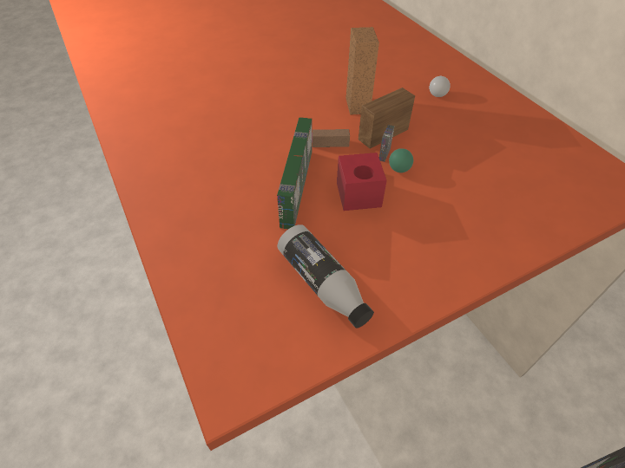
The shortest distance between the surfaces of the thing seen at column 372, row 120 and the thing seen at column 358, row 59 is 1.9 inches.
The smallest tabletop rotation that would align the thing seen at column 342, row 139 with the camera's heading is 88 degrees.
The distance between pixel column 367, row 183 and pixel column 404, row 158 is 4.2 inches.
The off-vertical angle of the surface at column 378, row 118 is 1 degree.
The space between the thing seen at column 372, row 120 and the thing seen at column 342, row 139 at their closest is 0.7 inches.
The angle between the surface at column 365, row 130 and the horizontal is 90 degrees.
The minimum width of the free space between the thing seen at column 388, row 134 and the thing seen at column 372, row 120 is 0.5 inches.
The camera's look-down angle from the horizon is 50 degrees.
